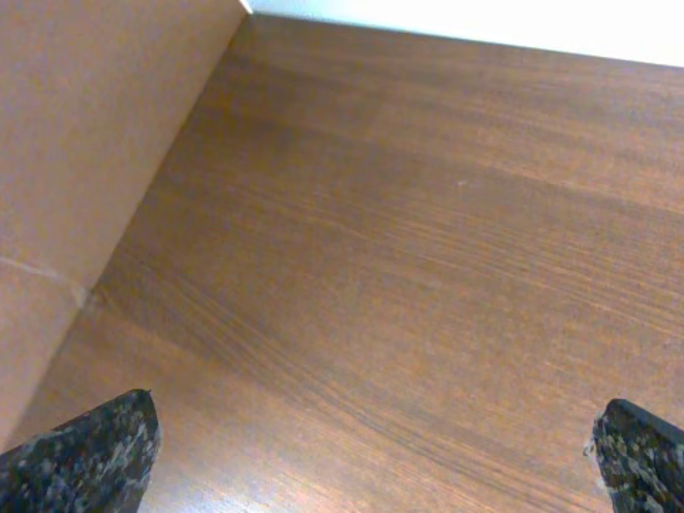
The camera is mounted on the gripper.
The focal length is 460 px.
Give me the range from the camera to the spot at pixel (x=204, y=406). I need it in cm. 47.2 cm
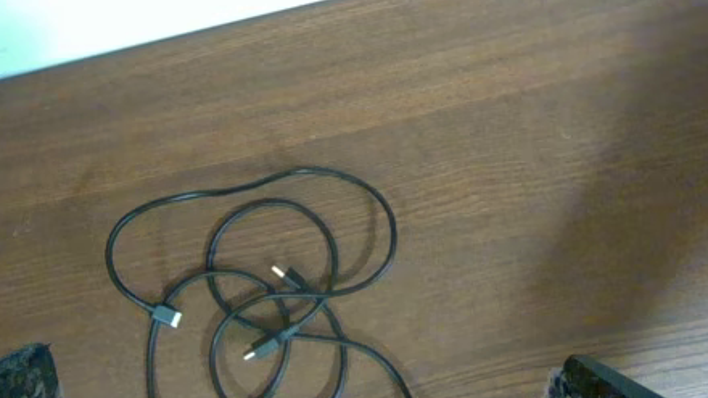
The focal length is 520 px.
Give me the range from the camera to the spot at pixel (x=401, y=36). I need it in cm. 53.7 cm
